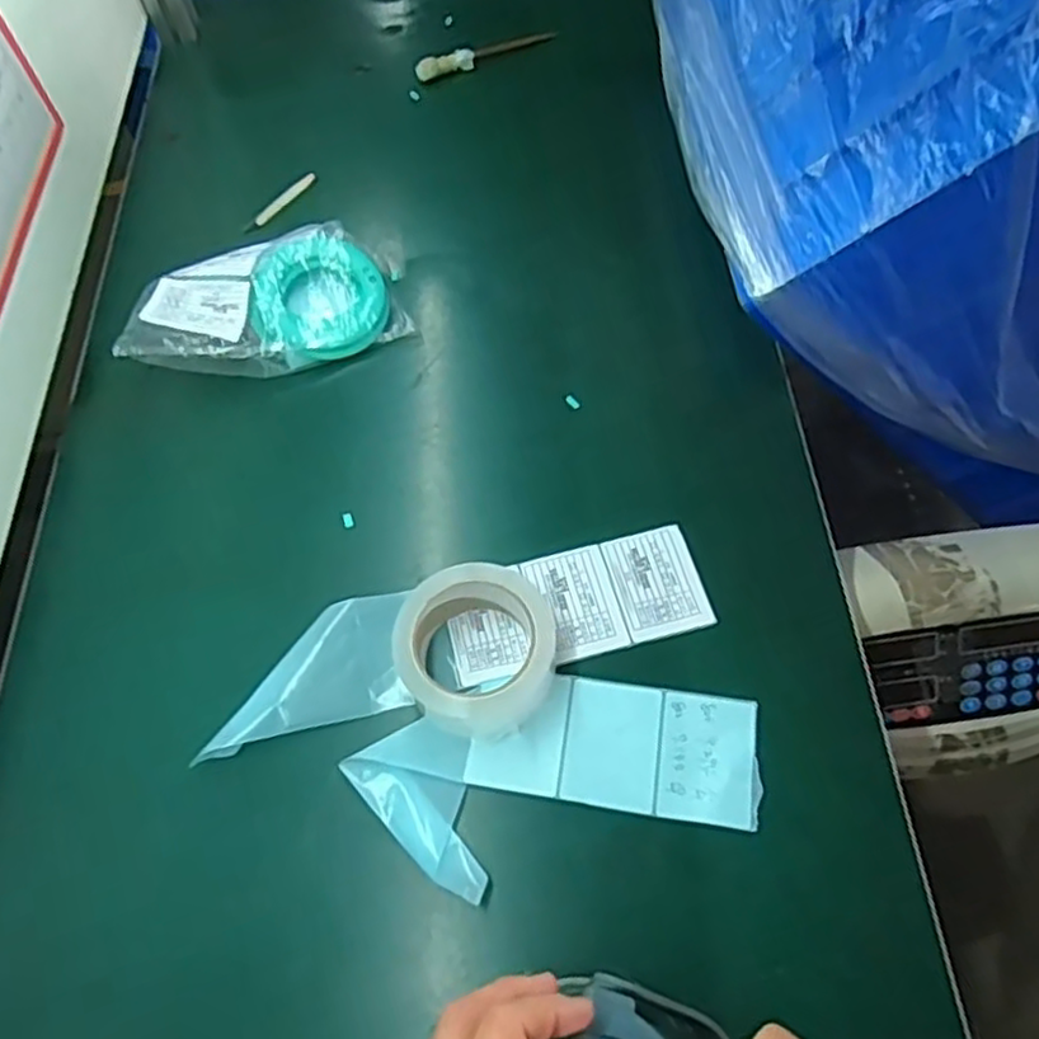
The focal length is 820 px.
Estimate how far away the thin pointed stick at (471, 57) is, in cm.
88.8
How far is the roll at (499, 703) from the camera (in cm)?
54.7
